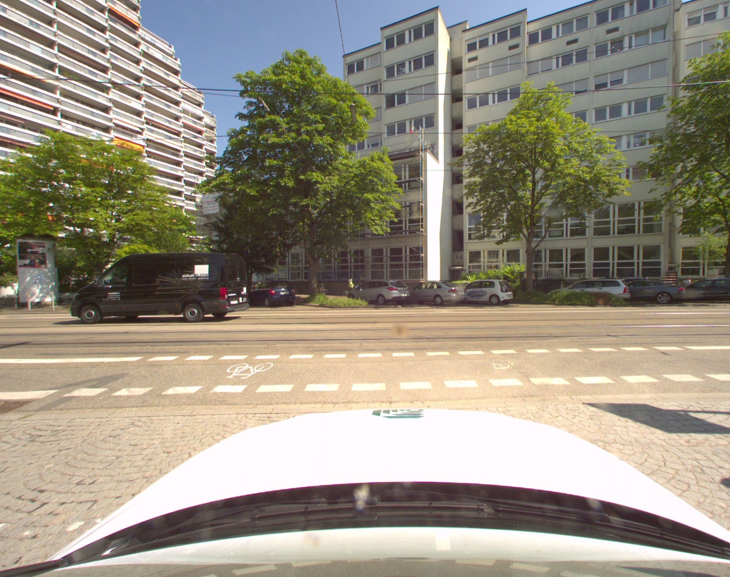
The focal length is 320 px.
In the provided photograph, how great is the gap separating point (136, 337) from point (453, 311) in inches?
468

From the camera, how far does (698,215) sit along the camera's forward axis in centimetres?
2022

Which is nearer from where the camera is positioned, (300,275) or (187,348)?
(187,348)

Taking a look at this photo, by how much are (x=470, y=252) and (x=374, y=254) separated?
10.6 metres

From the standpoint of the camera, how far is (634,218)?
83.3 ft

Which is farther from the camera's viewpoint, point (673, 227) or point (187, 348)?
point (673, 227)

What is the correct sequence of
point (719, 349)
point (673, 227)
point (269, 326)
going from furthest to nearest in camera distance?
point (673, 227)
point (269, 326)
point (719, 349)

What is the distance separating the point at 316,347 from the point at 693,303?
2148 cm

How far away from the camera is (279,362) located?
643cm

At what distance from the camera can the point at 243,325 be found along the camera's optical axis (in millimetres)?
11601

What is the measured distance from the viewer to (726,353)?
5745 mm

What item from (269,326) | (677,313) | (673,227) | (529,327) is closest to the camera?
(529,327)

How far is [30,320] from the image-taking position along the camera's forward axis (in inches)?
587

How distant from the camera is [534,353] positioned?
6283mm

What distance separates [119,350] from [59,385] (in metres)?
2.42

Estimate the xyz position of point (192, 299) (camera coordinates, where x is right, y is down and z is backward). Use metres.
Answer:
(-6.18, 0.38, -12.19)

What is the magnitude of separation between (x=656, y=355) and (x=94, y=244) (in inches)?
1031

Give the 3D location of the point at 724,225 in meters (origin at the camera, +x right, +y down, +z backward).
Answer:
(26.36, -4.54, -20.99)

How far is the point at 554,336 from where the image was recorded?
797 cm

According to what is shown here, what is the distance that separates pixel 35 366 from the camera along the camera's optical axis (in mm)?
6863

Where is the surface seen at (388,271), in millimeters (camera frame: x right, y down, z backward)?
(2179, -1502, -27789)

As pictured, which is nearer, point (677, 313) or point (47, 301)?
point (677, 313)

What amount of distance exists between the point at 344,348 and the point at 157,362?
12.3 feet
